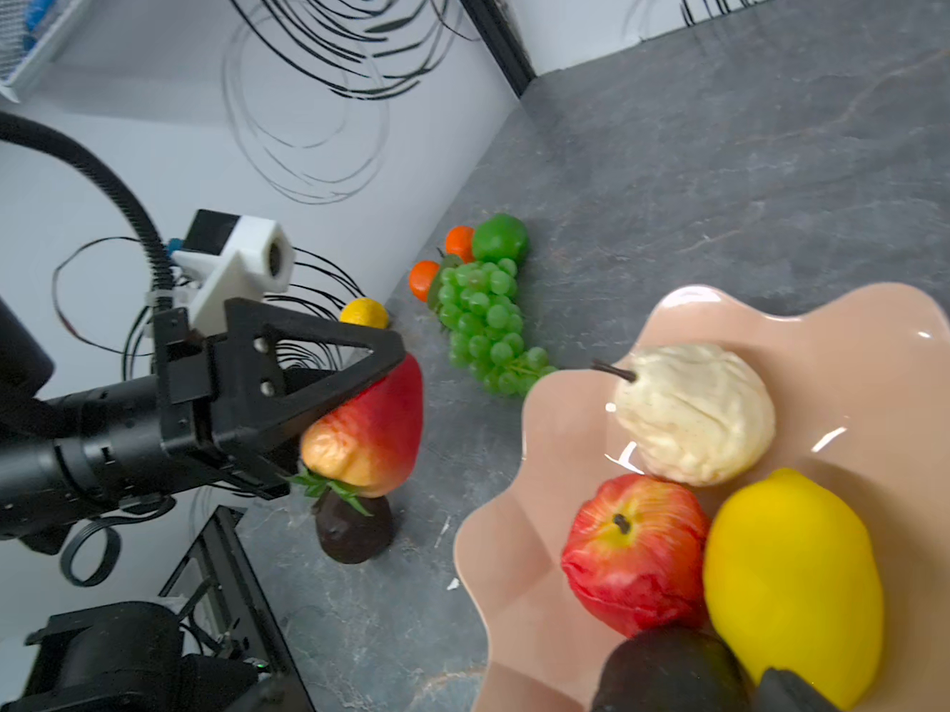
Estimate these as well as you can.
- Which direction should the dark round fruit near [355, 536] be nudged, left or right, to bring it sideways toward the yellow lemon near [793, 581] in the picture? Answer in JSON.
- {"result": "right"}
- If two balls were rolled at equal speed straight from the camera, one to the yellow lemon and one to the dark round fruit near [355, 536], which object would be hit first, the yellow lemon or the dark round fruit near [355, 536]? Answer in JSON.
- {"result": "the yellow lemon"}
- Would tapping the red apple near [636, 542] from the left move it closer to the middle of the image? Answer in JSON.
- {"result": "no"}
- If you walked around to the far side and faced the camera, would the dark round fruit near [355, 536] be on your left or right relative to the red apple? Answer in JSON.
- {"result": "right"}
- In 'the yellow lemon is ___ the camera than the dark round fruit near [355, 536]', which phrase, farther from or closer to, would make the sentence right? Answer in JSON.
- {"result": "closer to"}
